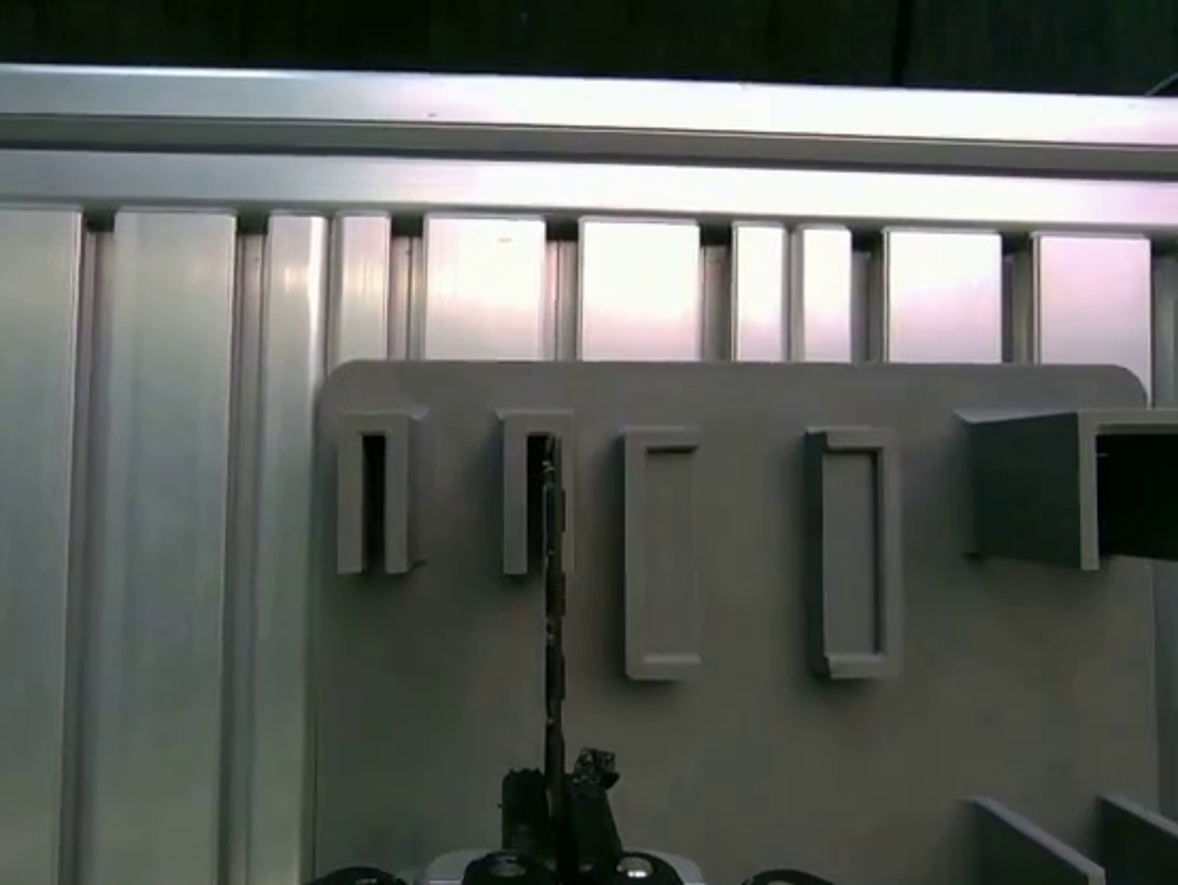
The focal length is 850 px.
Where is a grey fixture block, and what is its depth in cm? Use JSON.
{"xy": [1072, 488], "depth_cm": 17.3}
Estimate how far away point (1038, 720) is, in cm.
20.8
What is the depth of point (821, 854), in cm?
20.6
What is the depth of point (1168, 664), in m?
0.216
